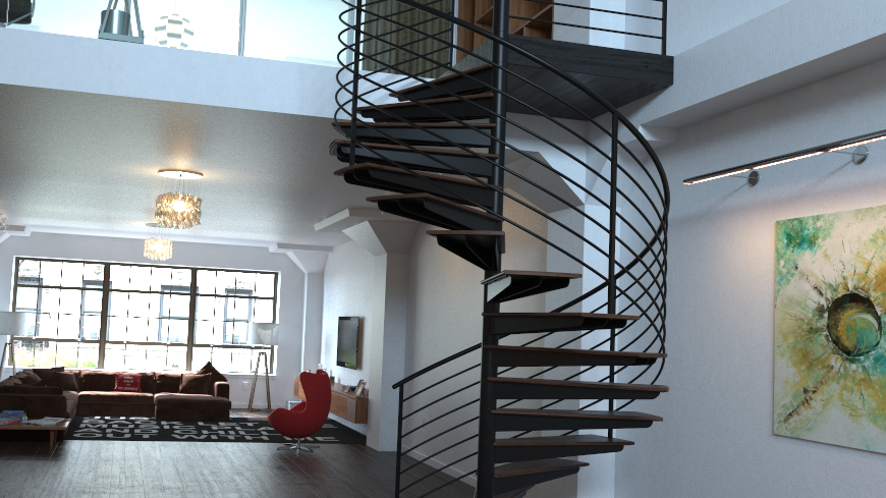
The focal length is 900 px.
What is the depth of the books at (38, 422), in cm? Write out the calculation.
Endpoints: (22, 421), (60, 422)
True size ≈ 44.3 cm
Apparent size = √((60 − 22)² + (422 − 421)²) = 38 px
Distance from the camera = focal length × true size / apparent size = 900 × 44.3 / 38 = 1049.2 cm
